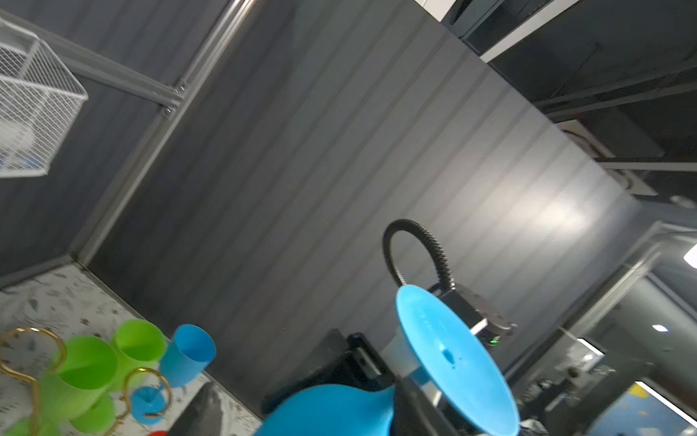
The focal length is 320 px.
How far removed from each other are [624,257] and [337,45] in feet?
2.562

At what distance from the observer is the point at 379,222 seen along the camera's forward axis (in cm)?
78.2

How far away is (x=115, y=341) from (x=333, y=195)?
50.0 cm

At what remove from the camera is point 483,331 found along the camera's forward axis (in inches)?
11.38

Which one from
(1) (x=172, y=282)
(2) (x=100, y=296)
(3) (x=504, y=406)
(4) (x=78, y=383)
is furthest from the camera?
(1) (x=172, y=282)

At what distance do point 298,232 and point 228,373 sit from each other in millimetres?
404

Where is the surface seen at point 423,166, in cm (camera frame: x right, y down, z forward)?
(16.5, -11.1, 76.6)

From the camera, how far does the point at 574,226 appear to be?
0.799 meters

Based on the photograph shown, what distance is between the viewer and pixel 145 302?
0.794 meters

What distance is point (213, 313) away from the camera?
804 millimetres

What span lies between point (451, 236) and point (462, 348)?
633 mm

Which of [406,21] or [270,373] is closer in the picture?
[406,21]

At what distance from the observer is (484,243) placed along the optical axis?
798mm

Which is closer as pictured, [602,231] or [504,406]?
[504,406]

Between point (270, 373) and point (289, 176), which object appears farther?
point (270, 373)

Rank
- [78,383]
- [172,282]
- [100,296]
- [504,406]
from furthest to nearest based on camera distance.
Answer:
[172,282]
[100,296]
[78,383]
[504,406]

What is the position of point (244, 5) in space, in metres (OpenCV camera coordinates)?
(-0.233, -0.443, 0.687)

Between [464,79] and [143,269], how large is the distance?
881 mm

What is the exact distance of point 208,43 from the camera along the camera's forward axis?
0.690m

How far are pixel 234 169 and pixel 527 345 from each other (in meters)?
0.804

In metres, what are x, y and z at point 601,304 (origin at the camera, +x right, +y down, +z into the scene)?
(0.554, 0.178, 0.802)

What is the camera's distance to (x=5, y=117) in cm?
30.0

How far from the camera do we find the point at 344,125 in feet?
2.447
